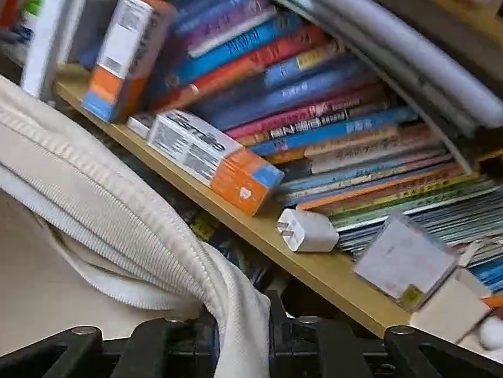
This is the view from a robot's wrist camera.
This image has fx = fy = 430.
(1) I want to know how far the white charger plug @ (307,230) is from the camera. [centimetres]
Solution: 42.1 centimetres
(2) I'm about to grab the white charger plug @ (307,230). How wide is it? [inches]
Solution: 1.7 inches
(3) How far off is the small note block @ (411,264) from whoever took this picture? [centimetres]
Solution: 41.4 centimetres
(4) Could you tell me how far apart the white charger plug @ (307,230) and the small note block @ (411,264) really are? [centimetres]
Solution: 11.7 centimetres
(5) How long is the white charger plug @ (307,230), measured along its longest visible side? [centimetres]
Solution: 6.7 centimetres
